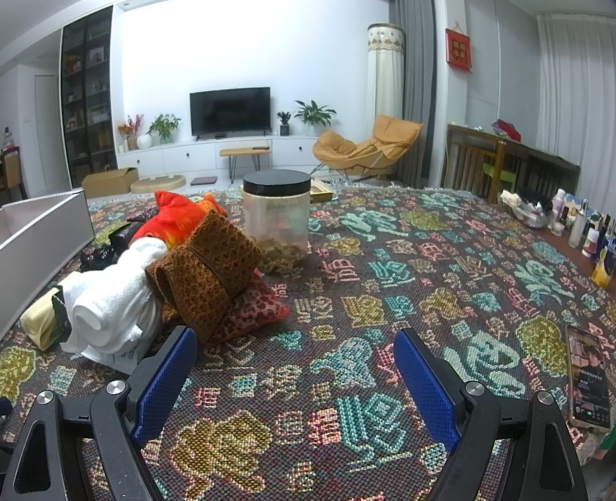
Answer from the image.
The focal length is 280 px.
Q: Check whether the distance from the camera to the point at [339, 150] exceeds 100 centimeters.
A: Yes.
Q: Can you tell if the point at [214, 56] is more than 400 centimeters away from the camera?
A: No.
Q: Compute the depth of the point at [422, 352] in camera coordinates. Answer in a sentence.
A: The distance from the camera to the point at [422, 352] is 9.1 centimeters.
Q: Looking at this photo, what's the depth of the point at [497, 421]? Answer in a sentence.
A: Measured from the camera, the point at [497, 421] is 5.1 centimeters away.
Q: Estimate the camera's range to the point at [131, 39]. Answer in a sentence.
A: From where the picture was taken, the point at [131, 39] is about 199.8 centimeters away.
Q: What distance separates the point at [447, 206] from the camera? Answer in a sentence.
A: As far as I can tell, the point at [447, 206] is 64.1 centimeters from the camera.
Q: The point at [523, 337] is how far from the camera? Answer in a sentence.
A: The camera is separated from the point at [523, 337] by 25.3 centimeters.
